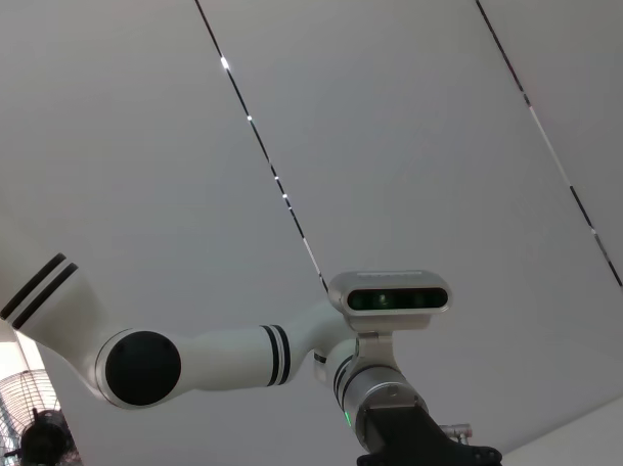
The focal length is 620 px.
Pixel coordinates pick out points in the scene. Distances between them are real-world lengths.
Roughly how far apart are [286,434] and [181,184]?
0.38m

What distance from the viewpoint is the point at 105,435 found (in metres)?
0.84

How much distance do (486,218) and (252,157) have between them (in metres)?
0.36

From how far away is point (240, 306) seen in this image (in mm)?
878

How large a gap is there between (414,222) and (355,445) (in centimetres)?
32.9

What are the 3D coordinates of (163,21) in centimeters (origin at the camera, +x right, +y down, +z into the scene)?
(-21.6, -30.8, 91.2)

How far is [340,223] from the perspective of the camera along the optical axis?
0.91 meters

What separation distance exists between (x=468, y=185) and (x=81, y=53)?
1.948ft

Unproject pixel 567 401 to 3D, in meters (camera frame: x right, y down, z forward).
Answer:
(0.368, 0.243, 0.898)

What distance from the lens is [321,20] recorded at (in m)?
0.94

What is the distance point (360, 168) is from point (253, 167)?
160 mm

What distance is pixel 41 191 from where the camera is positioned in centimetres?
87.0

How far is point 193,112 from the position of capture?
2.959 ft

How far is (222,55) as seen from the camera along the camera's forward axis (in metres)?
0.92

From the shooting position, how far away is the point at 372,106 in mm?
933

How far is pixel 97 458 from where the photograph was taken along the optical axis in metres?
0.84

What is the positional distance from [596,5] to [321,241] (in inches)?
18.83

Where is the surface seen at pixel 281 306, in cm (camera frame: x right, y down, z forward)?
(-4.2, 10.5, 88.4)
